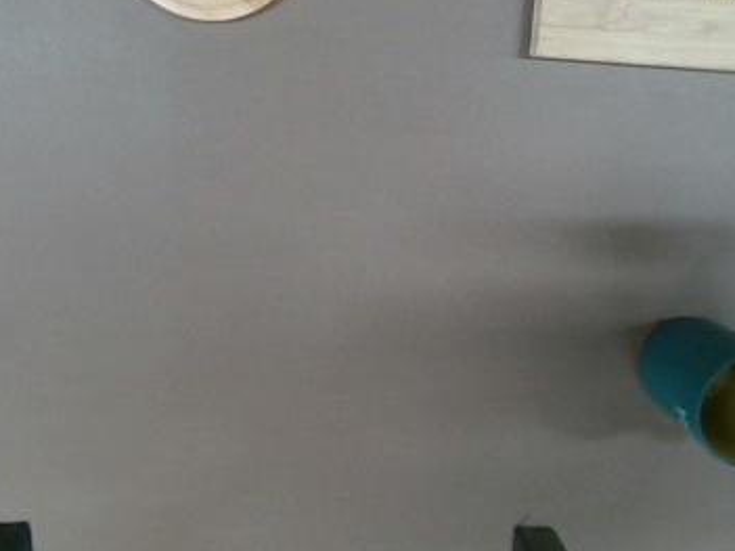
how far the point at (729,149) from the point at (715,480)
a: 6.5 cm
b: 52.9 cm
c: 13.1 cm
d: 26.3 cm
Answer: d
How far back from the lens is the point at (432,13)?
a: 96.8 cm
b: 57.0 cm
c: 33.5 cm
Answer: b
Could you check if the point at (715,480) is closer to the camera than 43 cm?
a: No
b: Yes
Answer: a
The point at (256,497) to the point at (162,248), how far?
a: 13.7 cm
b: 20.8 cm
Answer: b
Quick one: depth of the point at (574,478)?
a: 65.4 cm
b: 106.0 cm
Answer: a
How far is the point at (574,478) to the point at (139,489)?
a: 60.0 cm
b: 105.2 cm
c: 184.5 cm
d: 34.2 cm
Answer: d
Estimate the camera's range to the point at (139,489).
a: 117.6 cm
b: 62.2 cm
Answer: b
